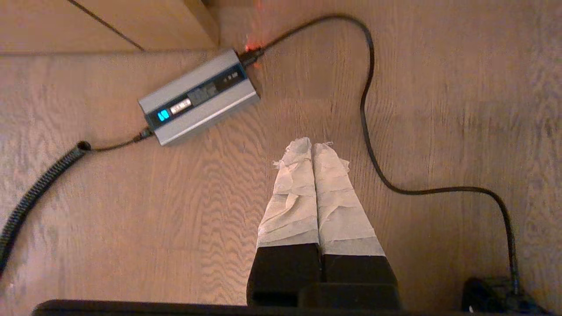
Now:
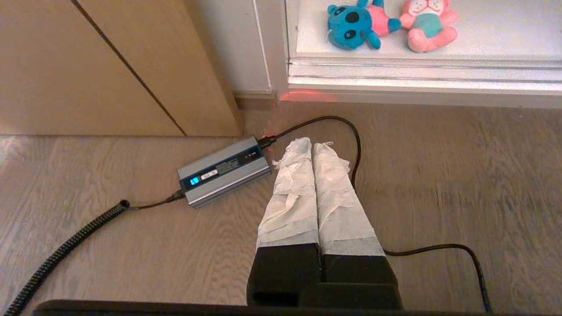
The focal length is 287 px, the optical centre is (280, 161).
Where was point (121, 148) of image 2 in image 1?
[63, 70]
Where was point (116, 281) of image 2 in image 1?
[98, 228]
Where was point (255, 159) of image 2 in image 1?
[238, 83]
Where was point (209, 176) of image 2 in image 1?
[181, 108]
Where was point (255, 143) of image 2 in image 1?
[236, 60]
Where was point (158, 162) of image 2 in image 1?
[115, 88]
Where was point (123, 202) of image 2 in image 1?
[81, 145]
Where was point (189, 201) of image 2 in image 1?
[161, 141]
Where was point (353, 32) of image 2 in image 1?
out of view
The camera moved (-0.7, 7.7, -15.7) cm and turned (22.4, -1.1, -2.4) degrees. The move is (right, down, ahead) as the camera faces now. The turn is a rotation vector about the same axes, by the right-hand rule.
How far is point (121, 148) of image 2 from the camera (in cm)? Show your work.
Same point in image 1: (63, 70)
Lens distortion: small
Without the rotation = (63, 70) rotated by (-22.4, 1.1, 2.4) degrees = (83, 177)
Disparity in x = 83 − 121 = -38 px
Pixels from centre = 83 − 280 = -197 px
Depth = (focal length × move right − pixels from centre × move ahead) ÷ disparity = (287 × (-0.7) − (-197) × (-15.7)) ÷ (-38) = (-200.9 − 3092.9) ÷ (-38) = -3293.8 ÷ (-38) = 86.7 cm
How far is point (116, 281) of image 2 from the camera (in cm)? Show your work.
Same point in image 1: (98, 228)
Lens distortion: small
Without the rotation = (98, 228) rotated by (-22.4, 1.1, 2.4) degrees = (67, 354)
Disparity in y = 354 − 281 = 73 px
Pixels from centre = 354 − 161 = 193 px
Depth = (focal length × move down − pixels from centre × move ahead) ÷ disparity = (287 × 7.7 − 193 × (-15.7)) ÷ 73 = (2209.9 − (-3030.1)) ÷ 73 = 5240 ÷ 73 = 71.8 cm
